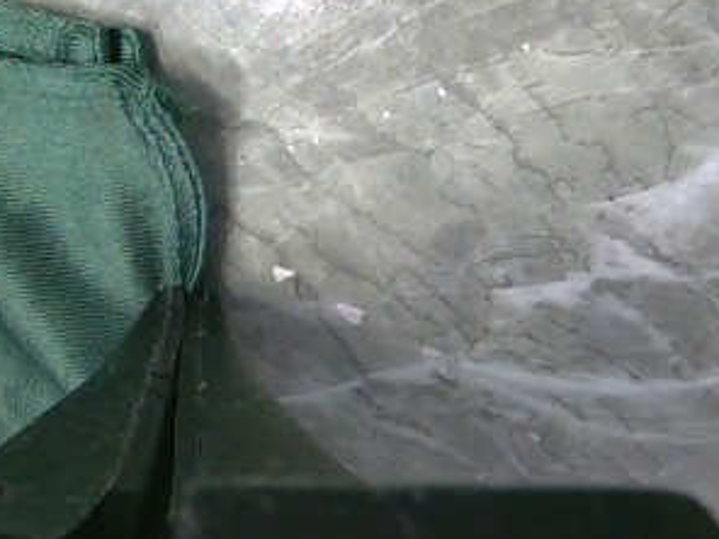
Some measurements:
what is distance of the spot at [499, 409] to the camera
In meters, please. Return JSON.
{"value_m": 0.142}
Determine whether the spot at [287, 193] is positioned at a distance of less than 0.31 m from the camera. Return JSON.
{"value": true}
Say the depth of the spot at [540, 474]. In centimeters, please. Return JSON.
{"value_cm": 14.4}
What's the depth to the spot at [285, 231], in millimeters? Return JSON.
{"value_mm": 141}
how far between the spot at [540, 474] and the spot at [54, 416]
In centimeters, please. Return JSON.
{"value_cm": 7.7}
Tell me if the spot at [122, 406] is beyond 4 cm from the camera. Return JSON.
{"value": true}
